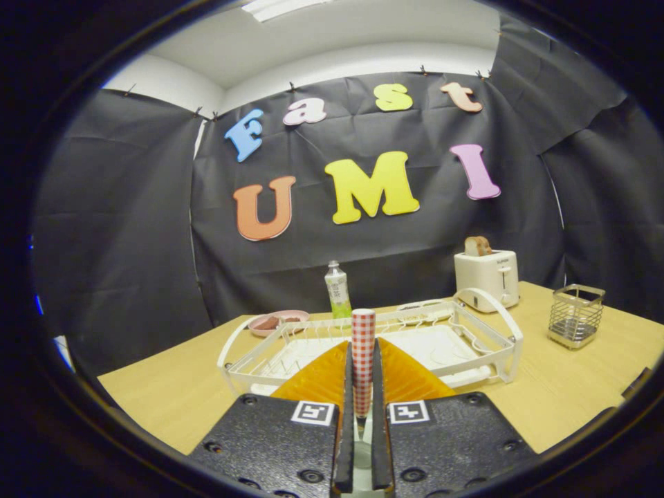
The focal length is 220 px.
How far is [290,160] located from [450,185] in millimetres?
689

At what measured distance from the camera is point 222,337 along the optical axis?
611 mm

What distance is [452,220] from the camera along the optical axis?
77.0 cm

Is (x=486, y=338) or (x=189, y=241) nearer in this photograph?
(x=486, y=338)

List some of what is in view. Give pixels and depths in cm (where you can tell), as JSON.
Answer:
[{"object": "wooden table", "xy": [559, 394]}, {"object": "small wire basket", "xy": [576, 316]}, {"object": "white dish rack", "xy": [469, 346], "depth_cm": 31.6}, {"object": "spoon", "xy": [363, 360], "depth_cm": 11.4}]

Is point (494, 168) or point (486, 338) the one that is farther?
point (494, 168)

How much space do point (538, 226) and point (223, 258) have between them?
1440mm

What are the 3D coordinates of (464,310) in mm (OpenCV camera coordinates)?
(251, 138, 359)

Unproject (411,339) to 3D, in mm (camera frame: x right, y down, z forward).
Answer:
(160, 220, 410)

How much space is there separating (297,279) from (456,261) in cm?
60.0

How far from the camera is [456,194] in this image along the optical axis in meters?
0.767

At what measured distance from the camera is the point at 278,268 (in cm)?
89.2

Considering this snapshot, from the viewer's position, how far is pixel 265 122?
3.059 feet

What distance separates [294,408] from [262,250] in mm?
888

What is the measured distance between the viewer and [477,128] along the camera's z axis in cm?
73.2

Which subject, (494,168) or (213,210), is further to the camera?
(213,210)

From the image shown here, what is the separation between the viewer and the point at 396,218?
817mm

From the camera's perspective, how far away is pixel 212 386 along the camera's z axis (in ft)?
0.939
